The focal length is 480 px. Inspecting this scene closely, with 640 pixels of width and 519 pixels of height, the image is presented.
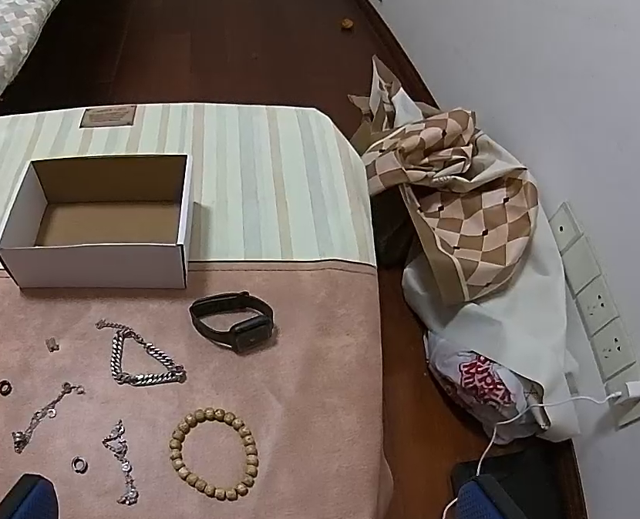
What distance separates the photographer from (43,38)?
1.537 meters

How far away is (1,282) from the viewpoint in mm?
423

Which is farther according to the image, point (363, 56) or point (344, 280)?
point (363, 56)

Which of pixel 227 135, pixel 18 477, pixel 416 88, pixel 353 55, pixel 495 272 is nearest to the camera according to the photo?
pixel 18 477

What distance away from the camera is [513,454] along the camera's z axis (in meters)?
0.861

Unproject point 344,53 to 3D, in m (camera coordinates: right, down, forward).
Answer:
(0.110, -0.788, 1.694)

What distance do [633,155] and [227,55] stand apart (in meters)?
1.330

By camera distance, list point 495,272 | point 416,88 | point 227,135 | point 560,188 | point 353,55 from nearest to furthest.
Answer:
point 227,135
point 495,272
point 560,188
point 416,88
point 353,55

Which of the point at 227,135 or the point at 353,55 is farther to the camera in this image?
the point at 353,55

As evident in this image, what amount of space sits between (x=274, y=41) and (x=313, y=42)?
5.82 inches

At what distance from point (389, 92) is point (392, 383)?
2.269 ft

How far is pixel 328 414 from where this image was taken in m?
0.411

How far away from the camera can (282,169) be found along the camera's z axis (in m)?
0.581

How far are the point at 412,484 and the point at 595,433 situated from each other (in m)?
0.388

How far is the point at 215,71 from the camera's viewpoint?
58.63 inches

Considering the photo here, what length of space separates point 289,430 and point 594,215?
748 mm

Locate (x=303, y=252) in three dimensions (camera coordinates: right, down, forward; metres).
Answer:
(-0.018, -0.008, 0.512)

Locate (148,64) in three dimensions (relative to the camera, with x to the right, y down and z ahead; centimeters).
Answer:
(-55.9, -69.7, 147.3)

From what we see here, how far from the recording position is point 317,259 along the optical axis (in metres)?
0.511

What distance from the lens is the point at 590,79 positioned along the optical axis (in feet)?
2.581

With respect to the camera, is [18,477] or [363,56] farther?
[363,56]

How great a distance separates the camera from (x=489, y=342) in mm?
825

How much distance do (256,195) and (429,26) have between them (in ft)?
3.982
